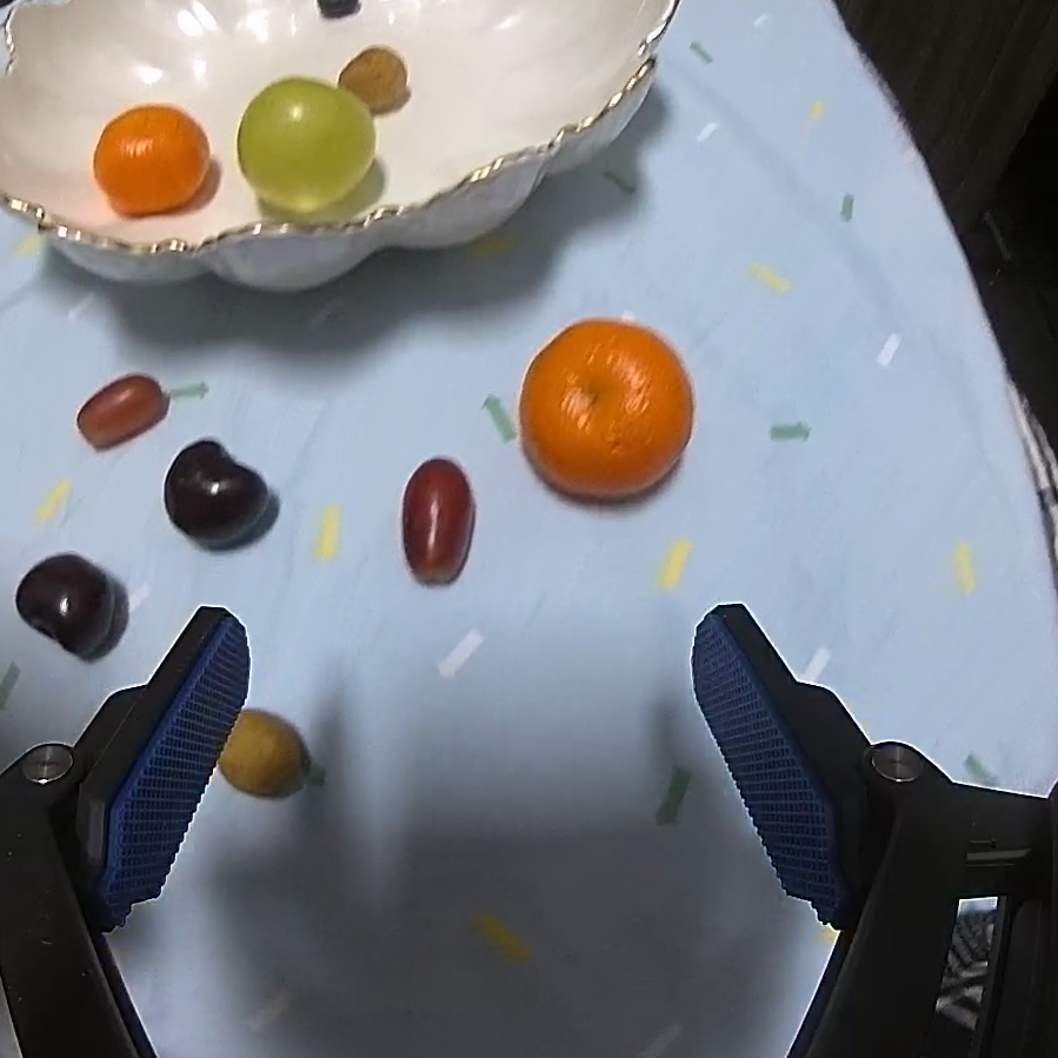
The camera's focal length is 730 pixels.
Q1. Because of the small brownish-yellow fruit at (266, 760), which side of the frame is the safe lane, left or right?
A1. right

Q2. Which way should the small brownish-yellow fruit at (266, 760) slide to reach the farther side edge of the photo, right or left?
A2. right

